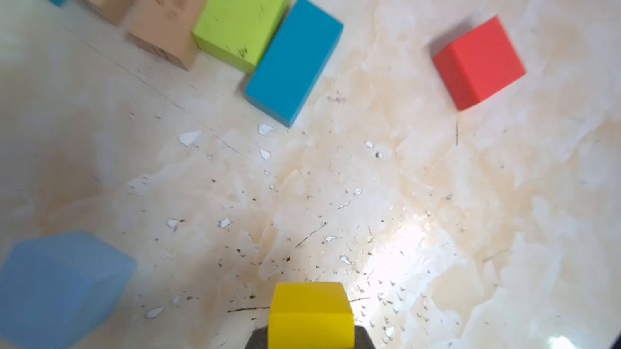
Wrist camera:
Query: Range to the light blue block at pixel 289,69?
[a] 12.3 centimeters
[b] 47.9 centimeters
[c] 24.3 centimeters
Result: a
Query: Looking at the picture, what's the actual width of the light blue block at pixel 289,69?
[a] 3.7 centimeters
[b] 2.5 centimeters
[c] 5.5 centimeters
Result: b
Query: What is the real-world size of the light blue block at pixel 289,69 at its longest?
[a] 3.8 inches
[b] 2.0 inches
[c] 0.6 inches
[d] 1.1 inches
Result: b
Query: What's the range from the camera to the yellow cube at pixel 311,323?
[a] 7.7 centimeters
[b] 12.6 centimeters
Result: a
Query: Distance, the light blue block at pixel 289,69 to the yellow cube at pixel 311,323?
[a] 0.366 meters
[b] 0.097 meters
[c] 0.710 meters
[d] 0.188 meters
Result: b
